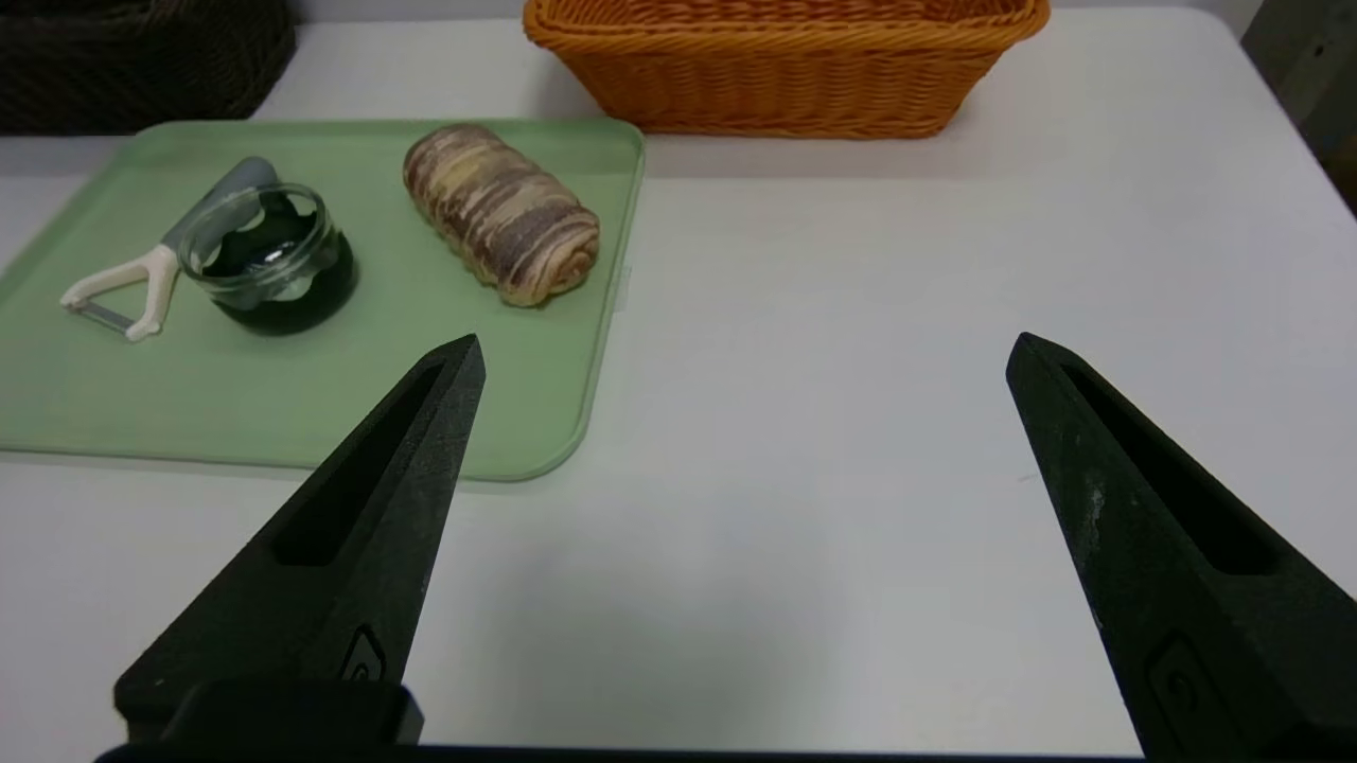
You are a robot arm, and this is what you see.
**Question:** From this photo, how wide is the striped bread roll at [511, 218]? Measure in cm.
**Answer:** ~6.5 cm

